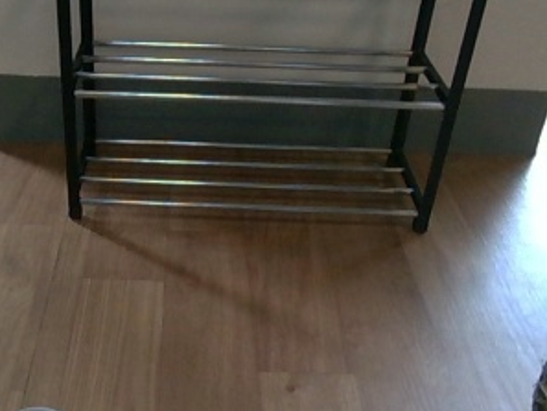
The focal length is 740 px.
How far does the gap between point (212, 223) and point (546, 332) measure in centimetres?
42.9

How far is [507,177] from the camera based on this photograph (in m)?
1.176

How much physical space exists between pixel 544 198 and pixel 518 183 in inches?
1.84

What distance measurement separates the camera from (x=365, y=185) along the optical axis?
44.56 inches

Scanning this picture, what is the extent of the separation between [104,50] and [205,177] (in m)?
0.255

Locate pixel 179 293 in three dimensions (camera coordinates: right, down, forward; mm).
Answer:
(-115, 107, 882)

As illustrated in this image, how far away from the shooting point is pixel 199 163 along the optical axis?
1121 mm

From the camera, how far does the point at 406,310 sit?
2.942 feet

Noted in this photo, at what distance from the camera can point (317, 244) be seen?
99.2cm

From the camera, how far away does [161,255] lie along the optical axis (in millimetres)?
943

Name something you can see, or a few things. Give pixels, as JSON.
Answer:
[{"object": "rack", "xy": [262, 4]}]

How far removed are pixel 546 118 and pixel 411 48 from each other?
252 millimetres

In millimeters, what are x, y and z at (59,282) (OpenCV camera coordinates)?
(-263, 95, 877)

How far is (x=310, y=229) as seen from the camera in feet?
3.349

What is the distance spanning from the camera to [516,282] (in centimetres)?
96.1

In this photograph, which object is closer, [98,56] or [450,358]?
[450,358]
